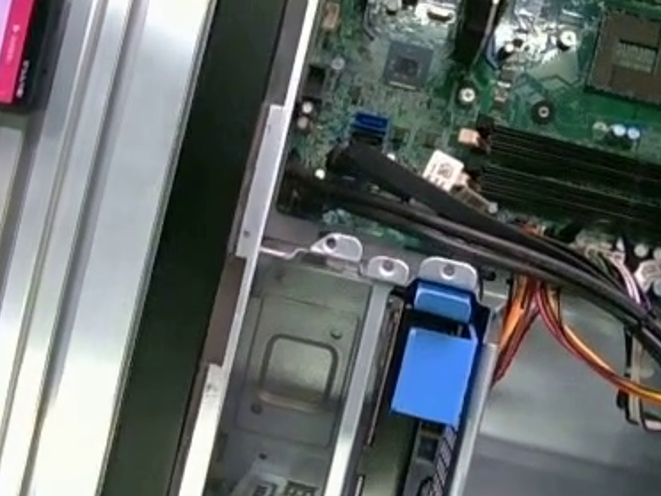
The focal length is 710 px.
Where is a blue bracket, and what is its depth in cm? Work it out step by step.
Pixel: (439, 360)
Opposite edges: (425, 420), (452, 289)
Apparent size = √((452 − 425)² + (420 − 289)²) = 134 px
Physical size ≈ 4.0 cm
Depth = focal length × physical size ÷ apparent size = 710 × 4.0 ÷ 134 = 21.2 cm
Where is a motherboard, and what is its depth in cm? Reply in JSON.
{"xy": [537, 22], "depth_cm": 34.9}
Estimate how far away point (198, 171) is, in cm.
19.4
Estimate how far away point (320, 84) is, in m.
0.346
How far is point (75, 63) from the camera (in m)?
0.368
